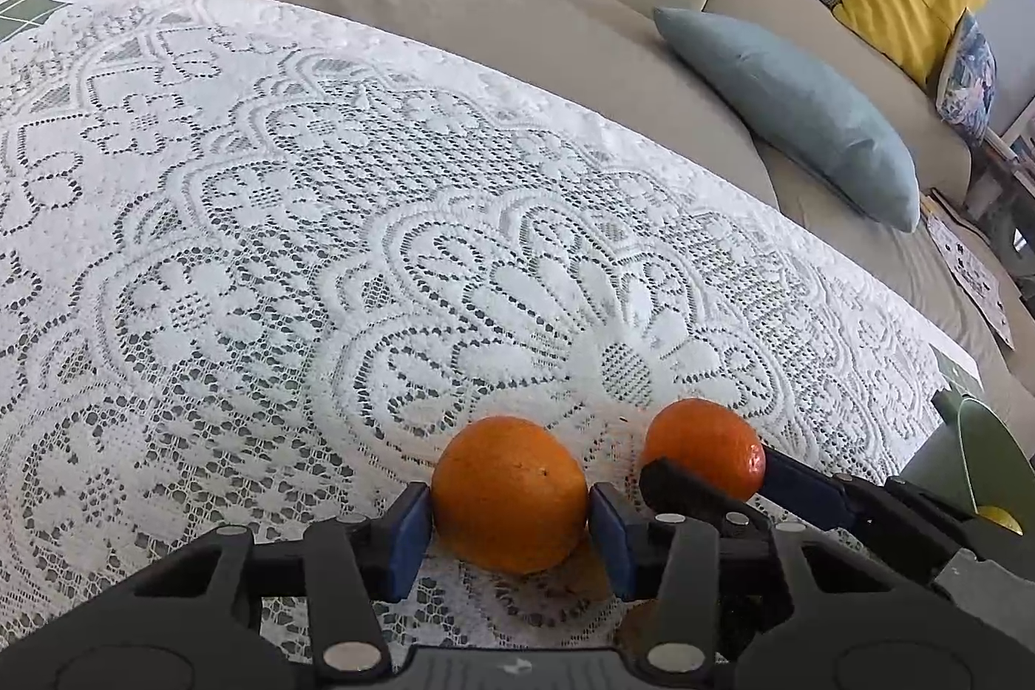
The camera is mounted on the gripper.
which is smaller irl, the blue cushion at (786, 93) or the big orange at (506, 486)
big orange

Which horizontal direction in the frame leads the big orange at (506, 486) to the blue cushion at (786, 93)?
right

If someone dragged the blue cushion at (786, 93) to the big orange at (506, 486), would that drag bring the object closer to the camera or farther from it?
closer

